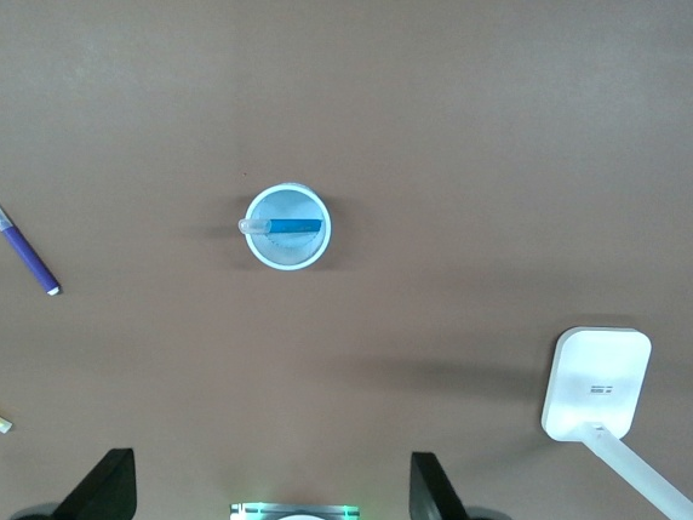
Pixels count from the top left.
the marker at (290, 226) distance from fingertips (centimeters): 39.9
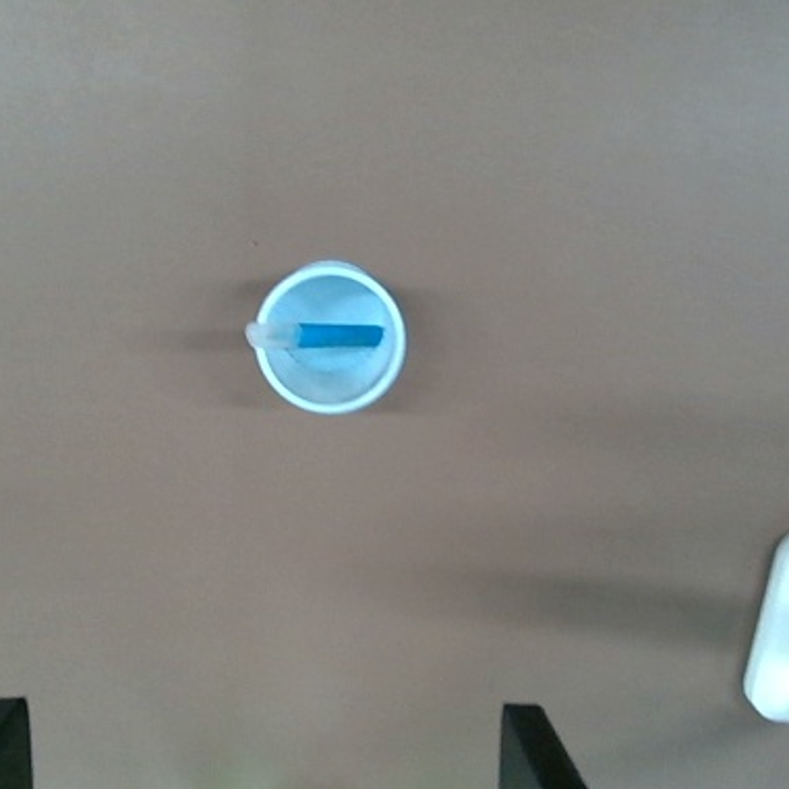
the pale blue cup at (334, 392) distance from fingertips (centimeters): 37.2
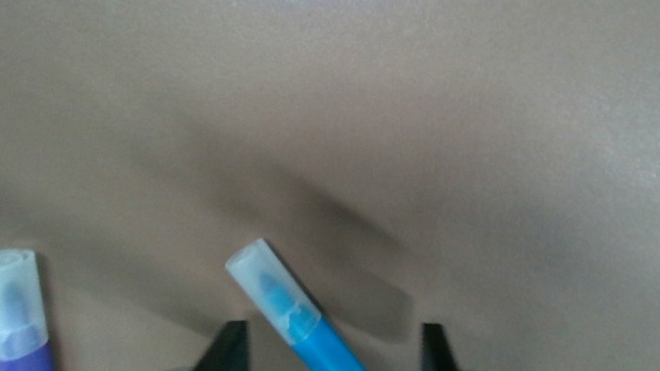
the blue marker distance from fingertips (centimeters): 0.7
